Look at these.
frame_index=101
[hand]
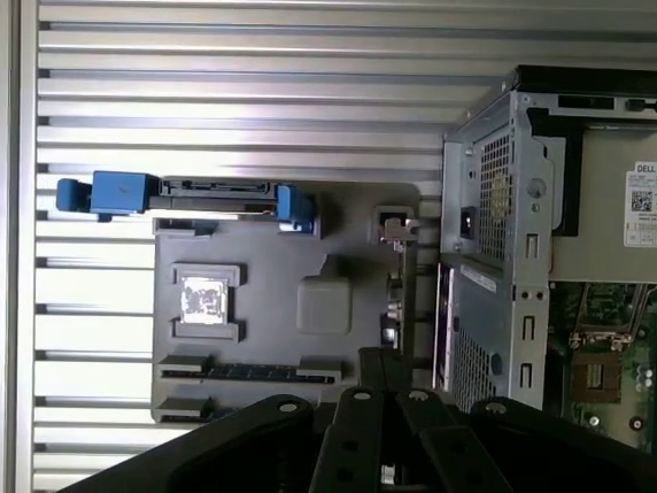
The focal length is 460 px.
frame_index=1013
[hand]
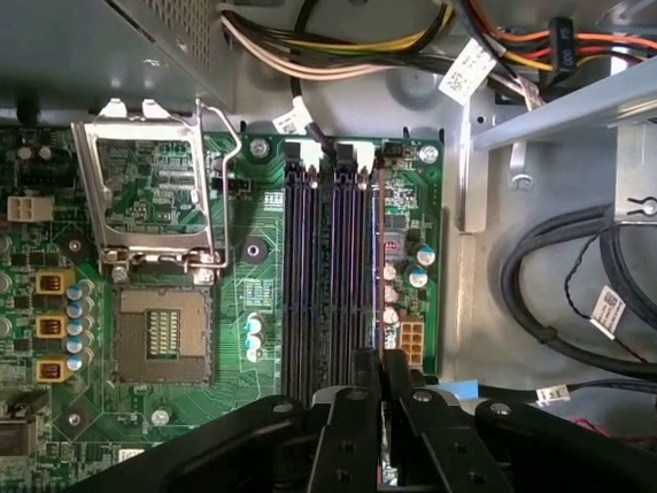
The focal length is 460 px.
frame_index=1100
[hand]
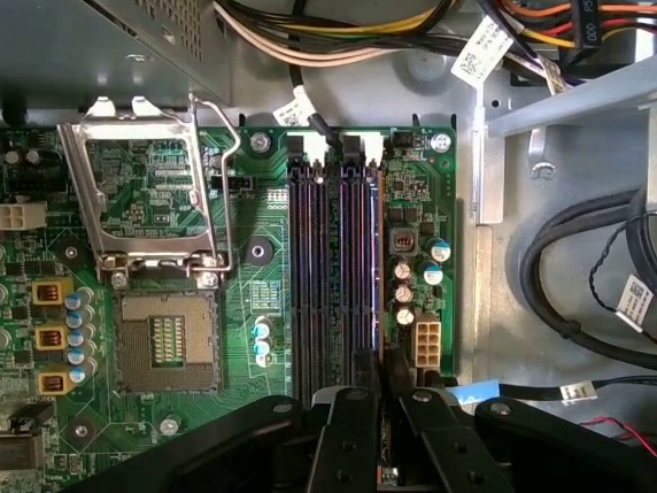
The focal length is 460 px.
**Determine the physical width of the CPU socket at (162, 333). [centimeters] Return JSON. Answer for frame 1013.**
{"answer_cm": 4.1}

